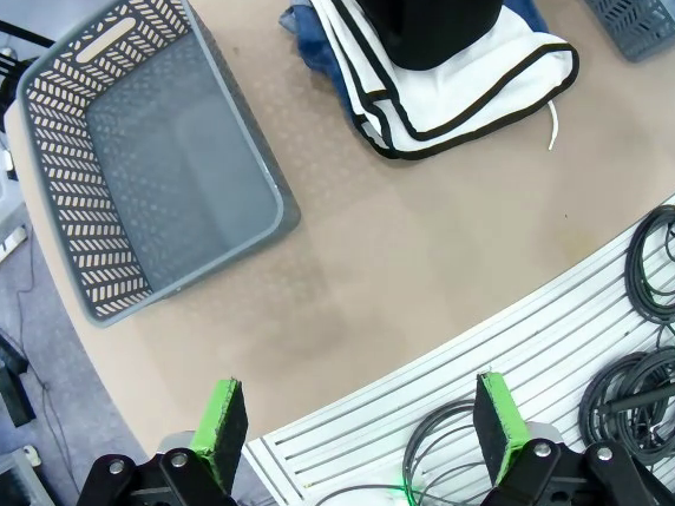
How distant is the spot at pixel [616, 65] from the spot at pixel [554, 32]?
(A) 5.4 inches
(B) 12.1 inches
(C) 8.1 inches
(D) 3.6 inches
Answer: (D) 3.6 inches
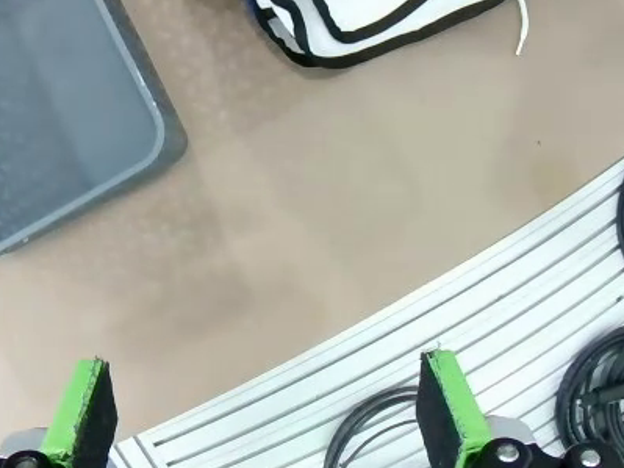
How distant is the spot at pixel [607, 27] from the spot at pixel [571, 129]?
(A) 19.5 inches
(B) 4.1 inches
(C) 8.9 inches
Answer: (B) 4.1 inches
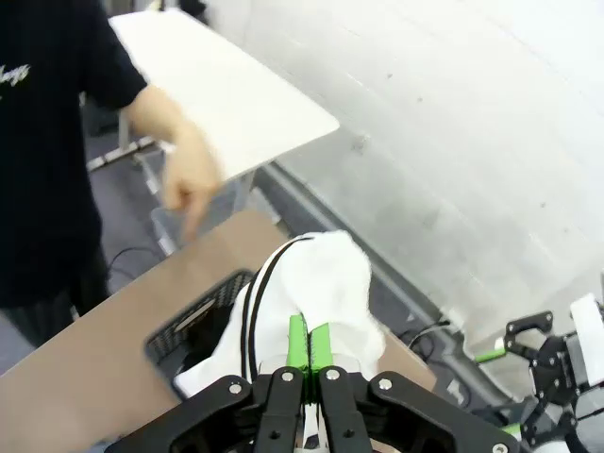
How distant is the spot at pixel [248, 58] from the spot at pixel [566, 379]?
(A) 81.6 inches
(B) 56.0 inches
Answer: (B) 56.0 inches
